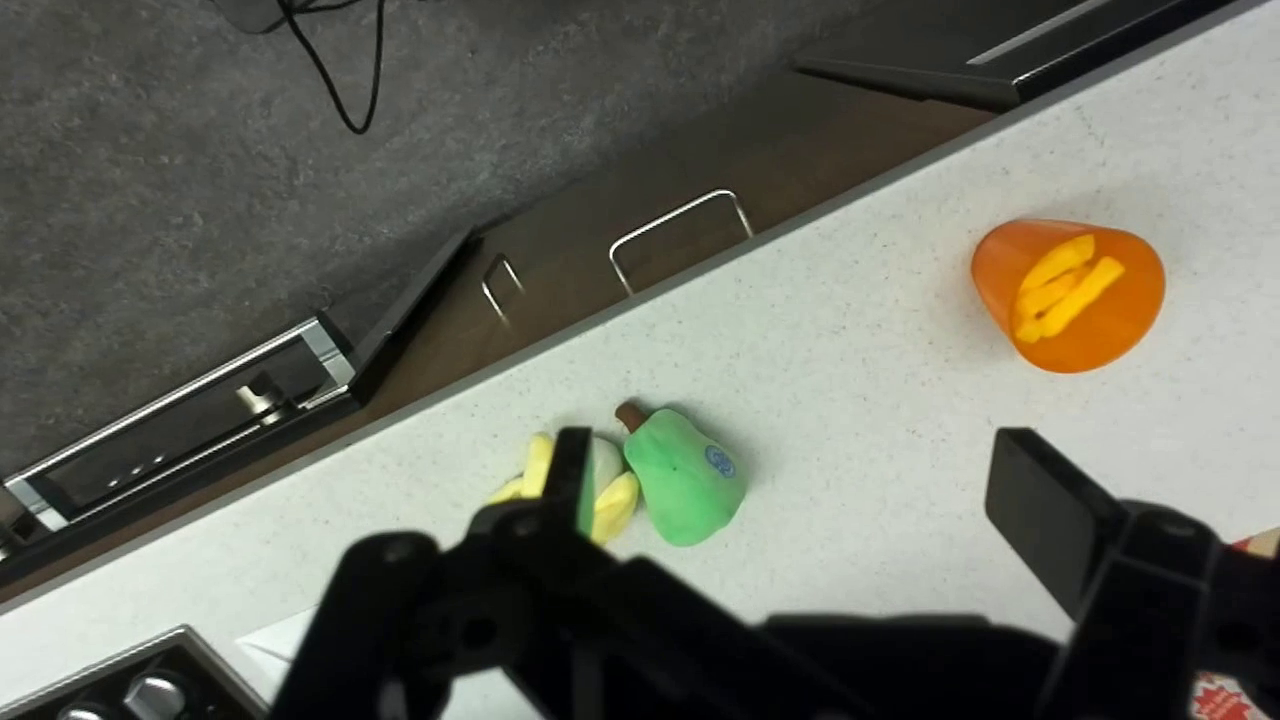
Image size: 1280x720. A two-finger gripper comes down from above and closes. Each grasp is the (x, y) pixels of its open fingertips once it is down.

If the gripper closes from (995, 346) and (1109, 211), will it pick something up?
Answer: Yes

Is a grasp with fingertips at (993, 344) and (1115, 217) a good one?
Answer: Yes

